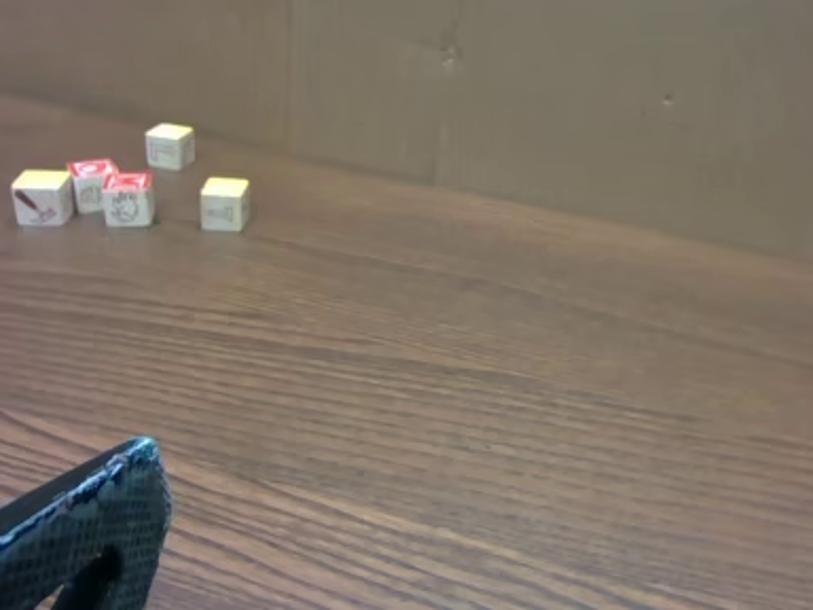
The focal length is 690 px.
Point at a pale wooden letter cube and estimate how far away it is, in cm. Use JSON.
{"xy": [41, 189], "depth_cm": 47.6}
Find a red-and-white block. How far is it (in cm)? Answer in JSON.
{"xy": [130, 198], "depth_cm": 49.3}
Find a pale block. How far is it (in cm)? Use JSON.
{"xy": [168, 136], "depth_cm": 58.7}
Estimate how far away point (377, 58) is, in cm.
61.5
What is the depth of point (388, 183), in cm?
64.3
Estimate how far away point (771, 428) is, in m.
0.40
